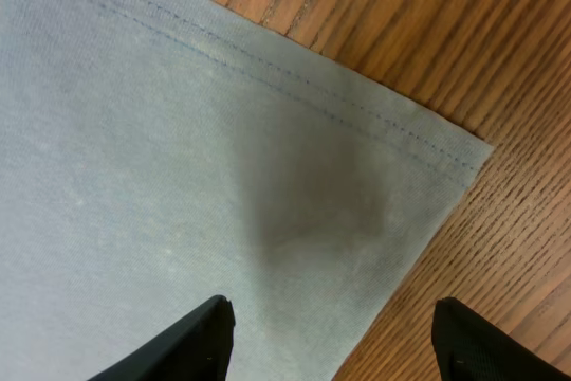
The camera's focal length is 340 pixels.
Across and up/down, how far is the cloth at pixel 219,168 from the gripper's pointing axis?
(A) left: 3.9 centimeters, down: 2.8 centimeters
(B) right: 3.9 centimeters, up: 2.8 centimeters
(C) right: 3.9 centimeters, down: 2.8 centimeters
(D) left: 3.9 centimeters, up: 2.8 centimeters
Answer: (D)
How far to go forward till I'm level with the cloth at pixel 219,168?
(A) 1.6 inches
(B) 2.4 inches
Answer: (A)
